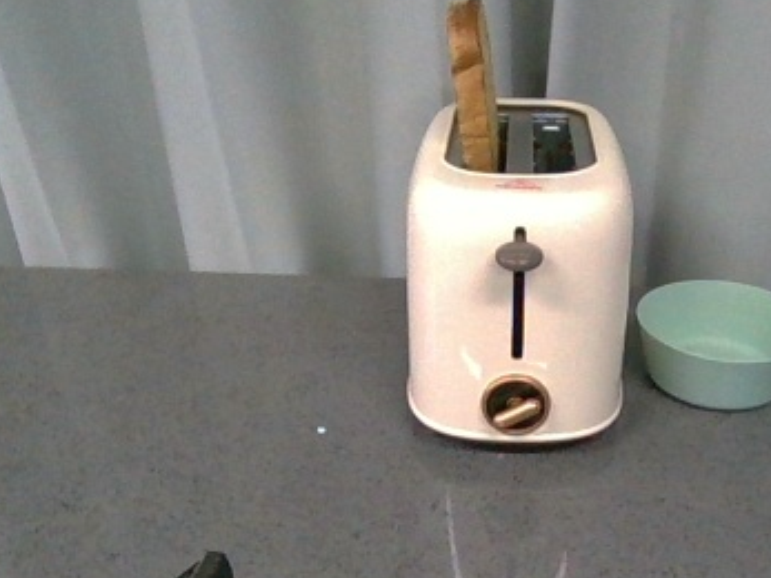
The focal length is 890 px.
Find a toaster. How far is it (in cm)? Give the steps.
Location: (521, 247)
Opposite edges: (407, 272), (627, 272)
Size in the image = 627 - 407 = 220 px
Actual size ~ 12.1 cm
Distance from the camera = focal length * actual size / size in the image = 890 * 12.1 / 220 = 49.0 cm
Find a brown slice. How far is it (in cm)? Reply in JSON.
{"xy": [472, 67], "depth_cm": 49.4}
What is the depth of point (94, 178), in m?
0.743
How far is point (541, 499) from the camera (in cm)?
51.1
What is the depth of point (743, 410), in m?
0.597
